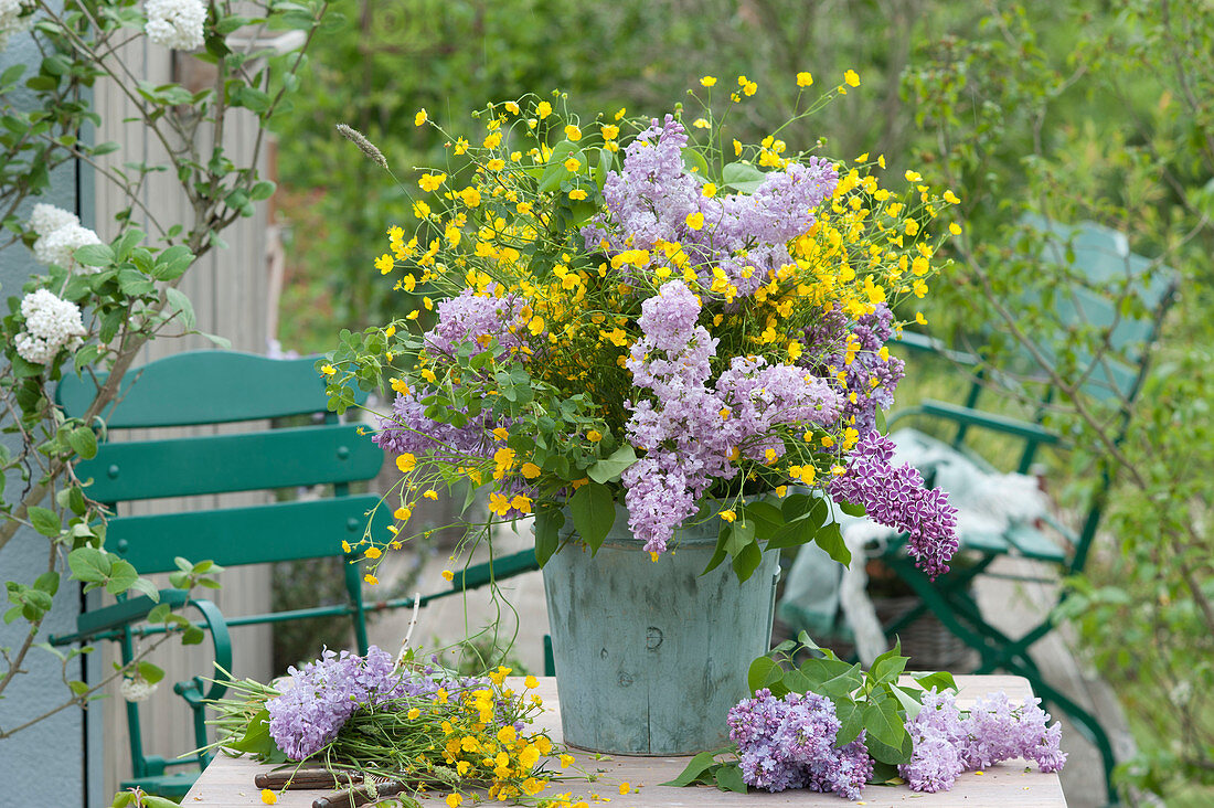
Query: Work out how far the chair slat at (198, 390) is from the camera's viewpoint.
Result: 2.7 meters
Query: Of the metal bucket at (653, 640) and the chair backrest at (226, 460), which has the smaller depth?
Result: the metal bucket
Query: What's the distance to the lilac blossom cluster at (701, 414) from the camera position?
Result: 1.8 meters
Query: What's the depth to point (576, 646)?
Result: 2.0 meters
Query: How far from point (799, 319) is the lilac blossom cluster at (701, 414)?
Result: 0.2 meters
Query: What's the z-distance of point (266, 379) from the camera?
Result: 2.7 meters
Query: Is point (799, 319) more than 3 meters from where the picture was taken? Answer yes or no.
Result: no
